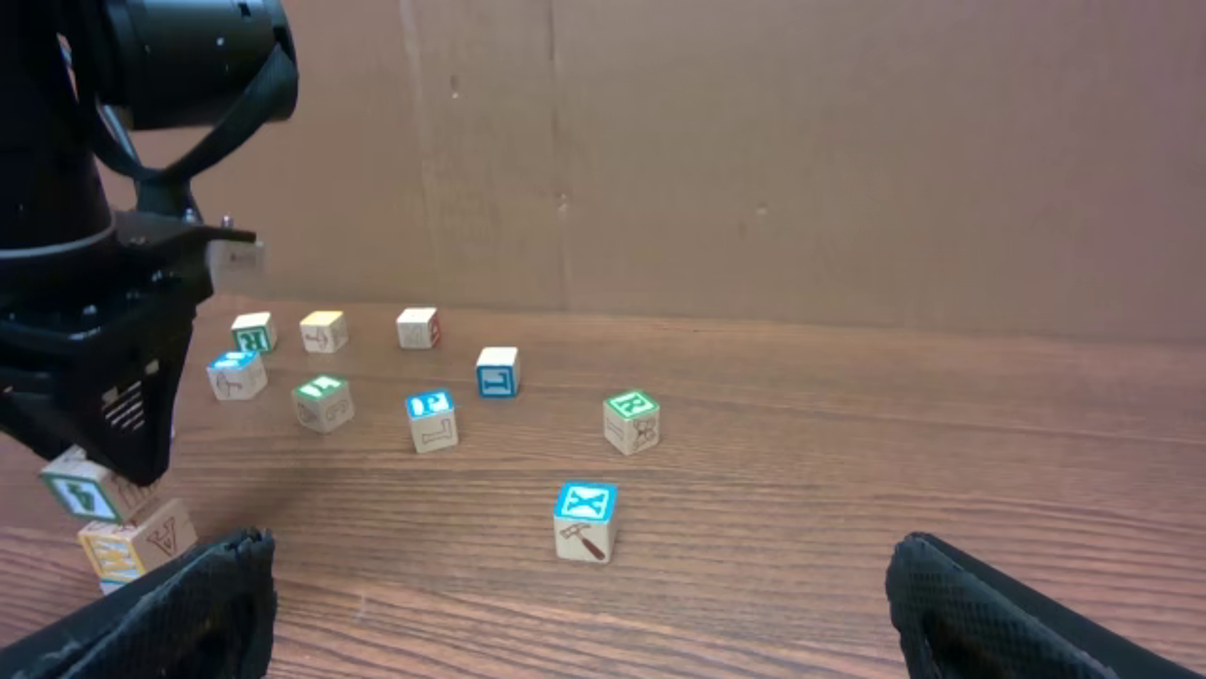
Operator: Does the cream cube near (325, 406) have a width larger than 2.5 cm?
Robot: Yep
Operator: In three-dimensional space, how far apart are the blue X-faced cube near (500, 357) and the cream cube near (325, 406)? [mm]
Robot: About 135 mm
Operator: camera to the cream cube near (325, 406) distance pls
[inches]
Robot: About 17.8 in
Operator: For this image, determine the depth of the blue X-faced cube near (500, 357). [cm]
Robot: About 49.3 cm
